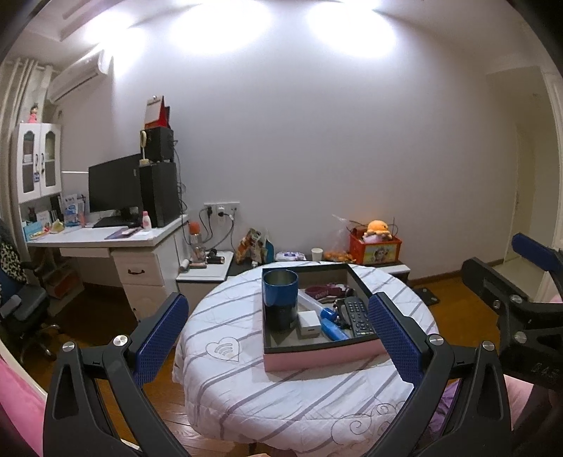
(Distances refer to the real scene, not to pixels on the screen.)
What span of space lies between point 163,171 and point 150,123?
31.8cm

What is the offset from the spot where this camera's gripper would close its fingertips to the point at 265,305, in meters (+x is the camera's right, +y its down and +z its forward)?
(-0.019, 0.103, 0.256)

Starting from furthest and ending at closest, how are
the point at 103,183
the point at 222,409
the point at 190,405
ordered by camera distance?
the point at 103,183, the point at 190,405, the point at 222,409

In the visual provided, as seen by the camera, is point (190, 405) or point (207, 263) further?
point (207, 263)

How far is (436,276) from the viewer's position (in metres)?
1.644

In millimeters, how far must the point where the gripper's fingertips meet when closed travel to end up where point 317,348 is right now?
224

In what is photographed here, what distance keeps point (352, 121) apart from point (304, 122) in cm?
33.9

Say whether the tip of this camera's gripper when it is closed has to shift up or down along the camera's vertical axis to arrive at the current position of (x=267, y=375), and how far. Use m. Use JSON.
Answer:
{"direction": "down", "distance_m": 0.193}

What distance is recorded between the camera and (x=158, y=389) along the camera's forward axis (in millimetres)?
773

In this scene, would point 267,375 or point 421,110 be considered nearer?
point 267,375

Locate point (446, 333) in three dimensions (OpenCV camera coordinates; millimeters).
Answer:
(1180, 707, 1026)

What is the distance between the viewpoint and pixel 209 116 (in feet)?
4.014

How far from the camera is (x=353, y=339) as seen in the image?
295 millimetres

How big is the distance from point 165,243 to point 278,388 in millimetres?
1008

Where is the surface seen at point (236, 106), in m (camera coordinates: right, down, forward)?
(-0.256, -0.805, 1.216)

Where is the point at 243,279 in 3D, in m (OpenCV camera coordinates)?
(-0.092, 0.136, 0.594)

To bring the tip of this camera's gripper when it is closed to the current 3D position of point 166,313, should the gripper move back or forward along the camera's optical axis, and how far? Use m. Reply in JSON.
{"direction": "back", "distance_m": 0.045}

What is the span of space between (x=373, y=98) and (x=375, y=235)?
982mm

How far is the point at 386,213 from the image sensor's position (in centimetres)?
144.9

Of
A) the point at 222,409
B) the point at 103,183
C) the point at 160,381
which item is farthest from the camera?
the point at 103,183

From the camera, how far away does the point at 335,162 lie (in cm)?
134.1

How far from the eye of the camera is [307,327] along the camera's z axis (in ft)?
1.230

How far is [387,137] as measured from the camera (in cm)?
130.1

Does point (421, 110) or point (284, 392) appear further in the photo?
point (421, 110)

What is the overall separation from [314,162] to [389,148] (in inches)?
23.03

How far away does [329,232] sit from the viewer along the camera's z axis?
1.470m

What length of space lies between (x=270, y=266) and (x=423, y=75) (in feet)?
6.505
